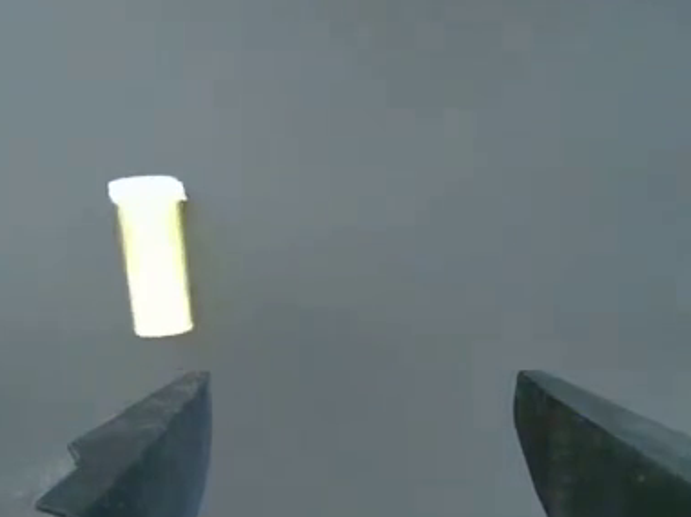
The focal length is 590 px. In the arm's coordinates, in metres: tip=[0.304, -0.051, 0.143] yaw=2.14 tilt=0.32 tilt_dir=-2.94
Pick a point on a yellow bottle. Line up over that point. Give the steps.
Yellow bottle: pixel (151, 256)
Going straight down, the gripper lands at: (288, 322)
Gap right in the picture ≈ -0.057 m
Gap up in the picture ≈ 0.028 m
Picture right, in the arm's axes = (cos(yaw), sin(yaw)) = (cos(2.14), sin(2.14)) = (-0.539, 0.842)
Picture up, in the arm's axes = (-sin(yaw), cos(yaw)) = (-0.842, -0.539)
Move = gap right × picture right + gap up × picture up = -0.057 × (-0.539, 0.842) + 0.028 × (-0.842, -0.539) = (0.007, -0.063) m
Goal = tip + move = (0.304, -0.051) + (0.007, -0.063) = (0.311, -0.114) m
Distance to move = √(0.007² + (-0.063)²) = 0.063 m
Lined up before moving (within 0.02 m)? 0.063 ≥ 0.02, so no
